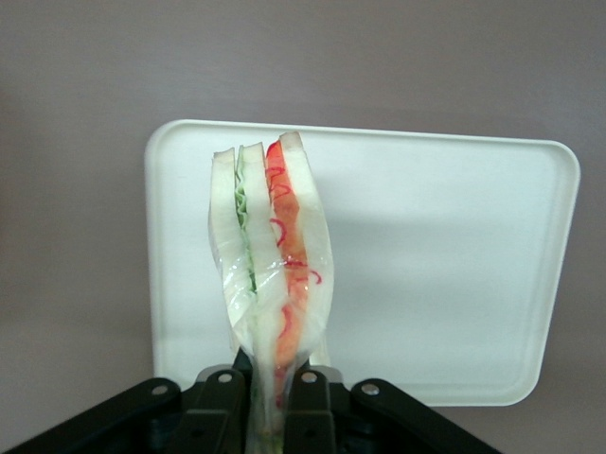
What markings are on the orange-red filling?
It has curly, thin red or pink squiggles on it.
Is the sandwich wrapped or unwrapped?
Wrapped
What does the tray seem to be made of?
Smooth plastic
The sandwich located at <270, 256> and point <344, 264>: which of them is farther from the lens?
It would be point <344, 264>.
